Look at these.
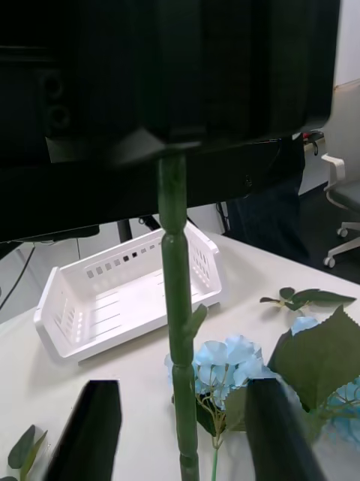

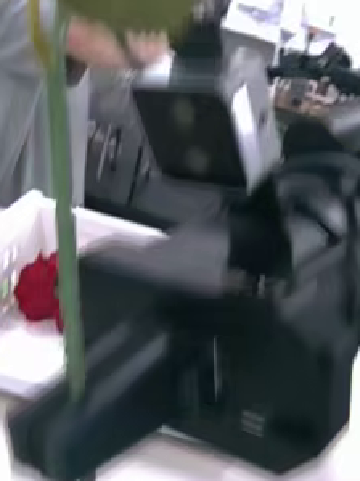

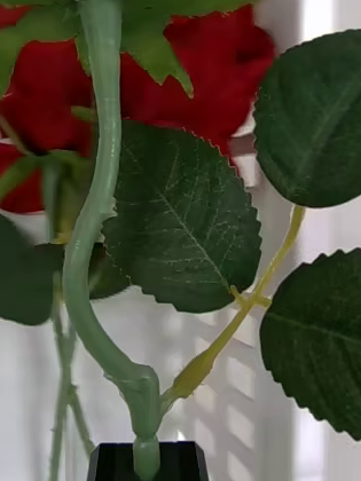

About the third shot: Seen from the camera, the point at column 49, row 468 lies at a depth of 10 inches.
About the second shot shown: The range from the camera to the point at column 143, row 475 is 23 inches.
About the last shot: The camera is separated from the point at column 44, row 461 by 10 inches.
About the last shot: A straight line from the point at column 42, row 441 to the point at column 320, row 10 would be 10 inches long.
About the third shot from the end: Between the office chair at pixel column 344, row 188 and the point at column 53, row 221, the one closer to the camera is the point at column 53, row 221.
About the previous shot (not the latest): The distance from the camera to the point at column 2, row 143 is 45 inches.
